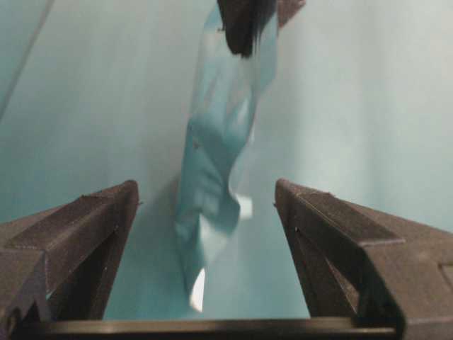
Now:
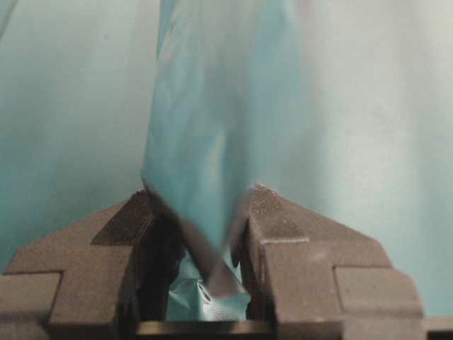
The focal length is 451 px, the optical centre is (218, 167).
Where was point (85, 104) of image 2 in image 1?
[135, 113]
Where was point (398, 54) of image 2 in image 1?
[365, 104]
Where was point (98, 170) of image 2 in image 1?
[143, 160]
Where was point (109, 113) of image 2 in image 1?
[152, 122]
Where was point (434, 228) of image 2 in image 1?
hidden
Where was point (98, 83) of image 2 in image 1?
[145, 99]
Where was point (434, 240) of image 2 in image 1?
hidden
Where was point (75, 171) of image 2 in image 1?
[126, 159]
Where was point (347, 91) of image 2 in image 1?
[325, 127]
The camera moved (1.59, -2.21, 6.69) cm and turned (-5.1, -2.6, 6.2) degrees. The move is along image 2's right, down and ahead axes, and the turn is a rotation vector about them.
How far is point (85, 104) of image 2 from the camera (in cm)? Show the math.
Same point in image 1: (135, 113)
Lens distortion: small
With the camera's turn undone = (135, 113) rotated by (5.1, 2.6, -6.2) degrees = (147, 81)
Parallax in x = 147 - 85 = 62 px
Pixels from centre = 147 - 218 = -71 px
Depth = (focal length * move right - pixels from centre * move ahead) / parallax = (451 * 1.59 - (-71) * 6.69) / 62 = (717.09 - (-474.99)) / 62 = 1192.08 / 62 = 19.2 cm
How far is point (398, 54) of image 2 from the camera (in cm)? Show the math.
Same point in image 1: (365, 104)
Lens distortion: small
With the camera's turn undone = (365, 104) rotated by (5.1, 2.6, -6.2) degrees = (381, 44)
Parallax in x = 381 - 398 = -17 px
Pixels from centre = 381 - 218 = 163 px
Depth = (focal length * move right - pixels from centre * move ahead) / parallax = (451 * 1.59 - 163 * 6.69) / (-17) = (717.09 - 1090.47) / (-17) = -373.38 / (-17) = 22.0 cm
